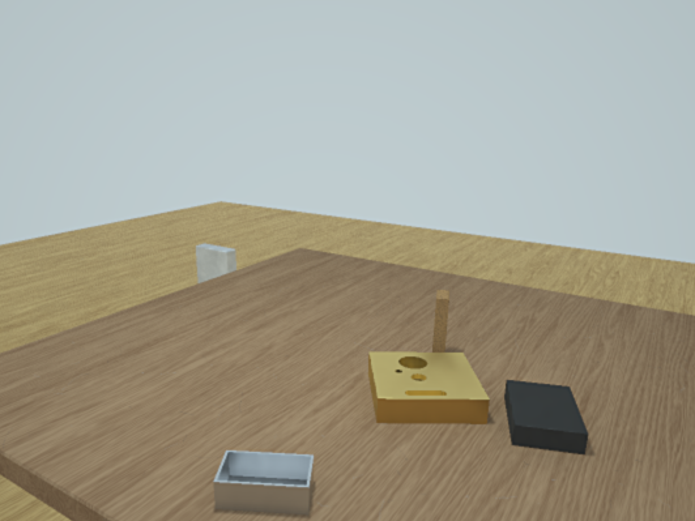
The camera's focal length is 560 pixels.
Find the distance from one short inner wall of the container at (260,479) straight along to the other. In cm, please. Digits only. 7.0
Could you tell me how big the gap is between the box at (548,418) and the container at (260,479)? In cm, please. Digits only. 19.2
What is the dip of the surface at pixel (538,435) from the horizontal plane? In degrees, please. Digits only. 89
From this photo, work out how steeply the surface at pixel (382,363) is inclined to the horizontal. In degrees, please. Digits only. 0
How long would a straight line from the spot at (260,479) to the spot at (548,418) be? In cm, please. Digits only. 27.3
